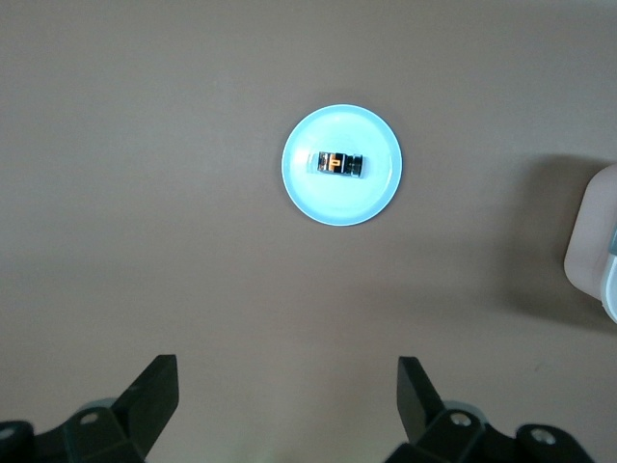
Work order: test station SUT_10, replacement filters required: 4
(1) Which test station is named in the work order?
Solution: SUT_10
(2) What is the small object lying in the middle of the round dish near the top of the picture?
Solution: It looks like a small cylindrical battery.
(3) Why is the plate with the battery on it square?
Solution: It isn't square; it's round.
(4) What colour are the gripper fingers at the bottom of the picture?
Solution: The gripper fingers are black.
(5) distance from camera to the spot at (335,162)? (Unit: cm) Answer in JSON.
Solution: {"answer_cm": 56.1}
